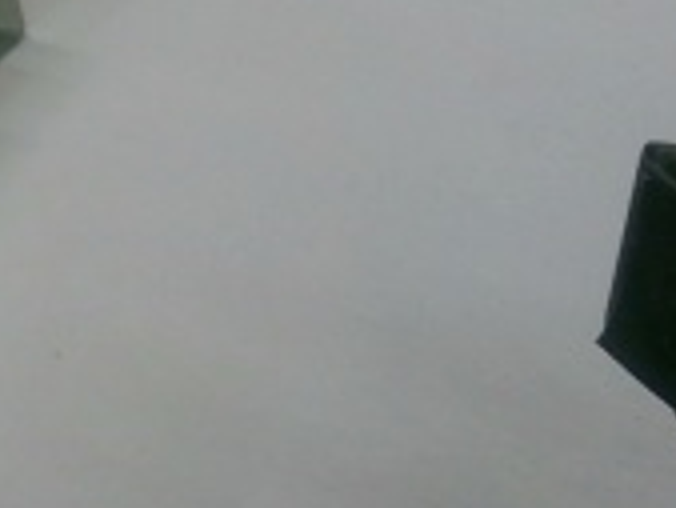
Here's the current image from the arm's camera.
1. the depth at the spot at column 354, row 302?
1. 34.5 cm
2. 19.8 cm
2. 19.8 cm
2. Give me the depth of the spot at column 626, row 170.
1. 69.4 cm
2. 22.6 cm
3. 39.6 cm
2. 22.6 cm
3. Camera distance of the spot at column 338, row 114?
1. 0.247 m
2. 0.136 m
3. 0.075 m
1. 0.247 m
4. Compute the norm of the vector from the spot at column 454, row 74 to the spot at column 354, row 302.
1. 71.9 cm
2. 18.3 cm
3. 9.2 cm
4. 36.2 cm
3. 9.2 cm
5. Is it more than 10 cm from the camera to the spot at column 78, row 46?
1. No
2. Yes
2. Yes
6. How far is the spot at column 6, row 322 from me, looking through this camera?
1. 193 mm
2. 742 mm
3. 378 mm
1. 193 mm
